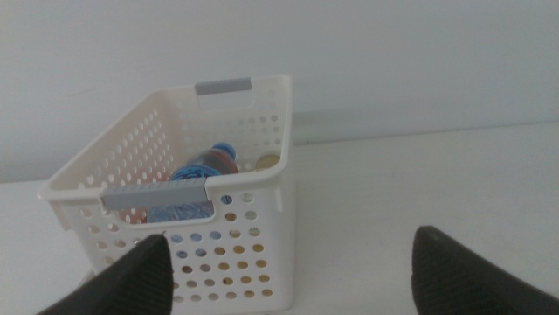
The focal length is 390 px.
**What's the along-axis gap between the gripper tips and the white perforated plastic dustbin at (249, 230), in centimetres? Number only.**
15

**Is the white perforated plastic dustbin at (249, 230) on the gripper's line, within 4 centimeters? Yes or no?**
no

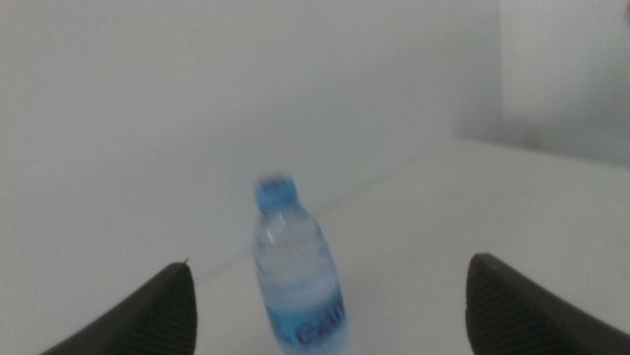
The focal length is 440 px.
**What's the along-axis gap between the gripper tips and the bottle at (296, 271), in centimetres? Number only.**
19

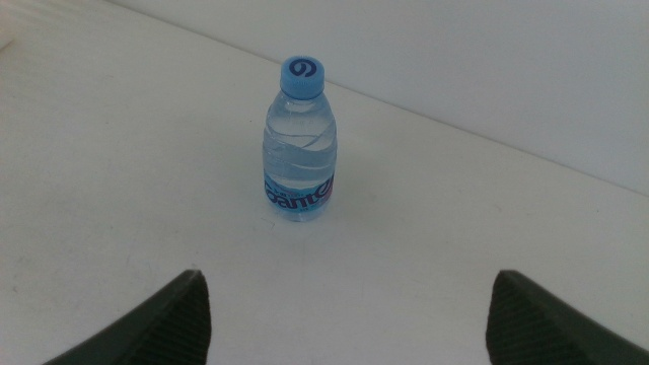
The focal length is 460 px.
**What's the along-axis gap between the gripper tips and the bottle, in centimetres? Number only.**
25

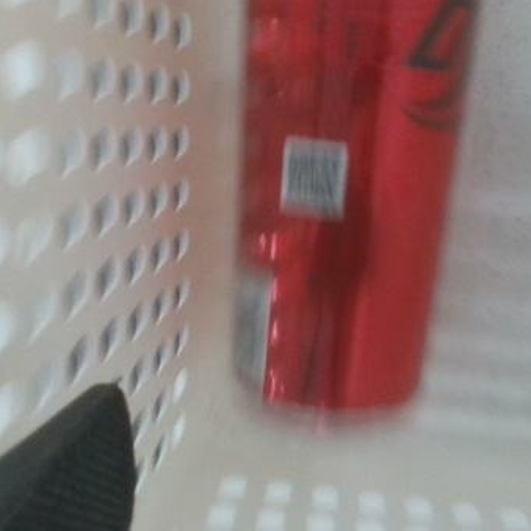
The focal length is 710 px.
**What's the along-axis gap between the gripper tips and the basket at (58, 202), in centimetres? Number only.**
5

